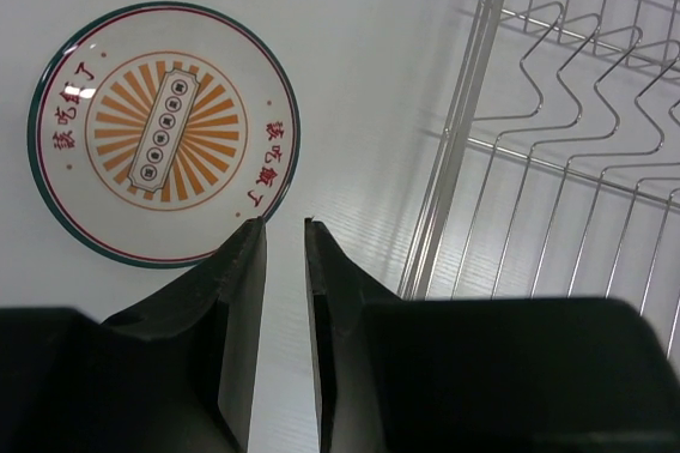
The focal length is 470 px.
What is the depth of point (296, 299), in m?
0.36
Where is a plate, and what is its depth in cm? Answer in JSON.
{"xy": [164, 114], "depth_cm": 36.1}
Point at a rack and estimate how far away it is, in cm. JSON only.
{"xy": [553, 198], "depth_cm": 37.9}
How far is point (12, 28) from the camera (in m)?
0.36
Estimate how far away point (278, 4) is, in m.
0.38
